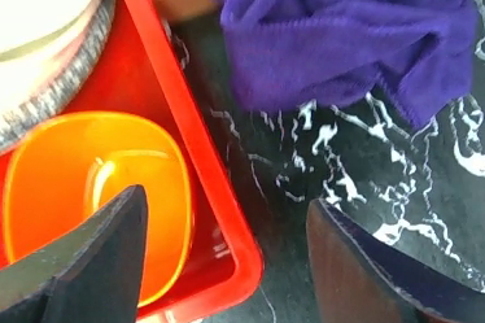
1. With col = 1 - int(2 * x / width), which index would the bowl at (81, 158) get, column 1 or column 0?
column 1
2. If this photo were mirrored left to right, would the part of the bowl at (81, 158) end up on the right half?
yes
